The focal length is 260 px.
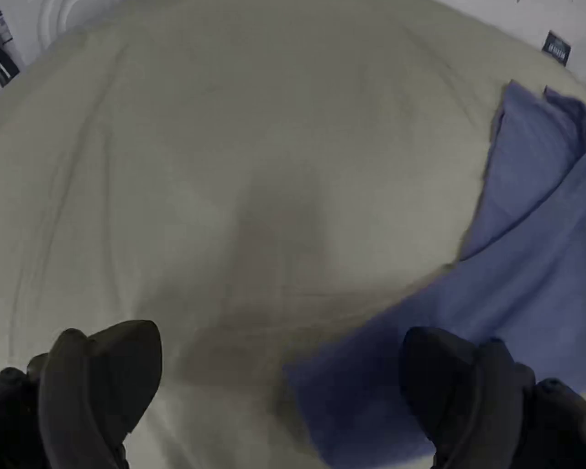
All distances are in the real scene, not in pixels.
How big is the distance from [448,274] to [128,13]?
2.331 feet

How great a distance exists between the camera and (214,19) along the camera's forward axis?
0.932 feet

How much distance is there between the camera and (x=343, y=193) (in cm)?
14.9

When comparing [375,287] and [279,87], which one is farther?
[279,87]

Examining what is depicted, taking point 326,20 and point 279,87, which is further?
point 326,20

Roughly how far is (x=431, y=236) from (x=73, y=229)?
228 millimetres

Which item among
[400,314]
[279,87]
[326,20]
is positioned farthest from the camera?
[326,20]

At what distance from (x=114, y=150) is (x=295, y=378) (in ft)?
0.65

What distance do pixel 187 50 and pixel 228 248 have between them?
0.25 metres

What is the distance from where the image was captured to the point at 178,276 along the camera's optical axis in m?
0.12

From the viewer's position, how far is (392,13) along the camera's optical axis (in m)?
0.35

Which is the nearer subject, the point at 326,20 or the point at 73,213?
the point at 73,213

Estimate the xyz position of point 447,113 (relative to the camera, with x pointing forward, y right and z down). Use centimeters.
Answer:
(19.1, 14.2, -10.6)

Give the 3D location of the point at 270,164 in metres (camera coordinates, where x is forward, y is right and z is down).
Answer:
(0.157, -0.014, -0.043)

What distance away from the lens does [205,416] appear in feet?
0.33

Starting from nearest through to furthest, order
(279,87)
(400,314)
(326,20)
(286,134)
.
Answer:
(400,314) → (286,134) → (279,87) → (326,20)

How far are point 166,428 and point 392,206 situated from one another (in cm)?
17.2

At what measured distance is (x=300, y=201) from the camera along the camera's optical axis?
146 mm

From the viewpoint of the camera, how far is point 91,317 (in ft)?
0.36

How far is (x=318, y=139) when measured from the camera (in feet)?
0.55

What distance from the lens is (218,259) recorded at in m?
0.13

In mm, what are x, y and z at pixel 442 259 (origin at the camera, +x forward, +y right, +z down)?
(134, 86, 16)

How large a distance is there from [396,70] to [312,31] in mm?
125
